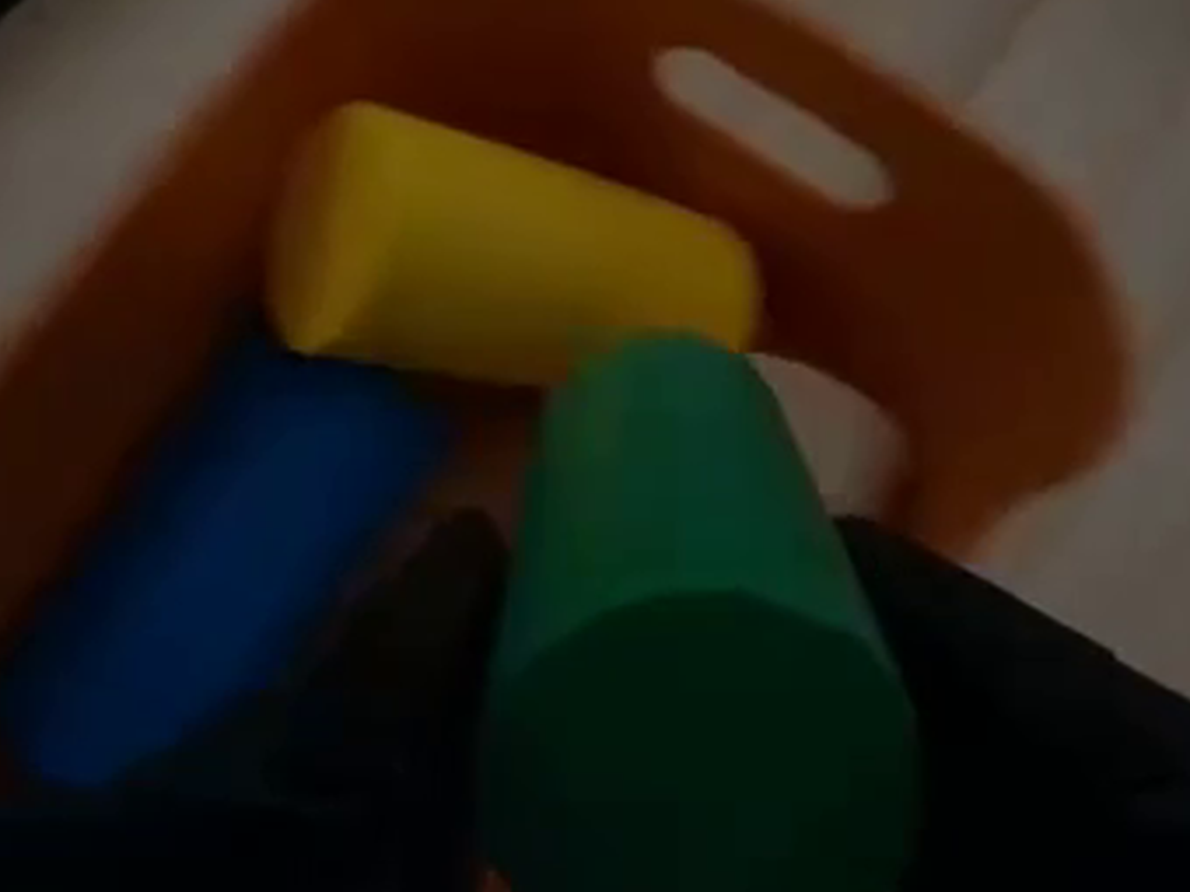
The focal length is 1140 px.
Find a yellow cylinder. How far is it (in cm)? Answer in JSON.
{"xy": [498, 264], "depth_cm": 12.6}
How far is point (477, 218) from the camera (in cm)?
12.4
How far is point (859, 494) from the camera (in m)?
0.141
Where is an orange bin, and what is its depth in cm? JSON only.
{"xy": [988, 299], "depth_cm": 13.6}
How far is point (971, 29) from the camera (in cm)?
19.7
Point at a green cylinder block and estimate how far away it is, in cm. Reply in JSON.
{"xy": [691, 666], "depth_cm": 6.8}
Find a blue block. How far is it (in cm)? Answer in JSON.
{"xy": [201, 561], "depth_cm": 12.9}
